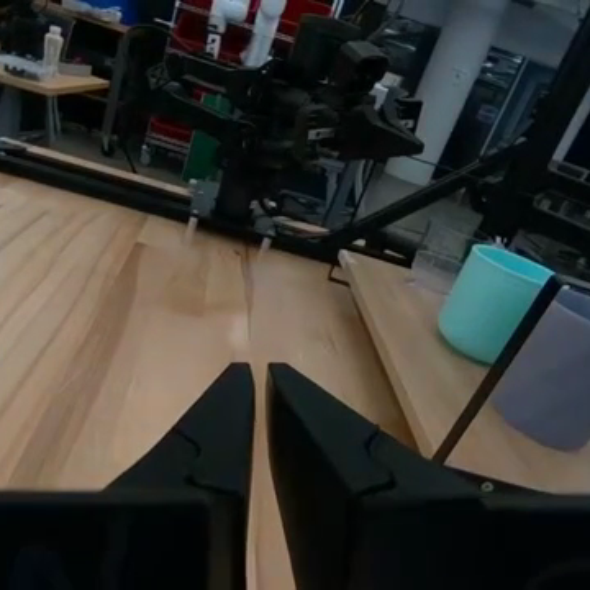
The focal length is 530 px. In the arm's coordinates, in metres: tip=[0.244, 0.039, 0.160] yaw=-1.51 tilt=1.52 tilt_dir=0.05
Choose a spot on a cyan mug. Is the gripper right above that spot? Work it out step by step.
Cyan mug: at (492, 304)
Going straight down, the gripper lands: below the picture
Error right in the picture ≈ 0.257 m
Error up in the picture ≈ 0.340 m
Picture right, in the arm's axes = (cos(yaw), sin(yaw)) = (cos(-1.51), sin(-1.51)) = (0.061, -0.998)
Picture up, in the arm's axes = (-sin(yaw), cos(yaw)) = (0.998, 0.061)
Move = error right × picture right + error up × picture up = 0.257 × (0.061, -0.998) + 0.340 × (0.998, 0.061) = (0.355, -0.236) m
Goal = tip + move = (0.244, 0.039) + (0.355, -0.236) = (0.599, -0.197) m
Length of the move = √(0.355² + (-0.236)²) = 0.426 m
Lined up (within 0.02 m)? 0.426 ≥ 0.02, so no
